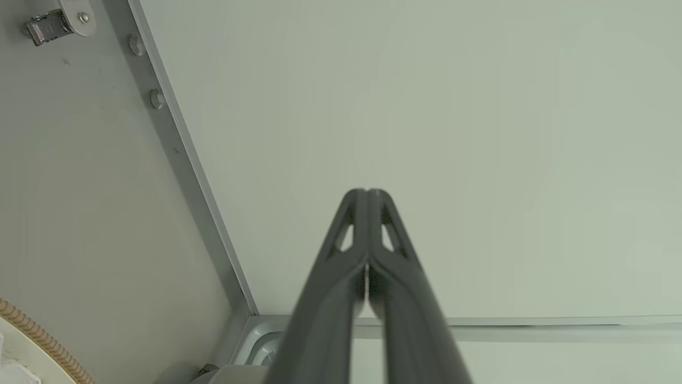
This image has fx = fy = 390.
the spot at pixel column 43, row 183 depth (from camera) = 46.8 centimeters
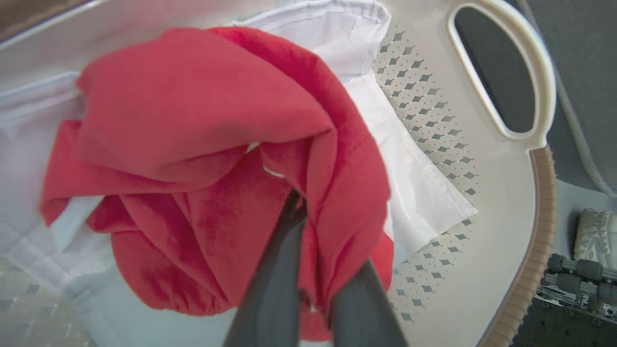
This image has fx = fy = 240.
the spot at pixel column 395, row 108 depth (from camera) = 21.5 centimeters
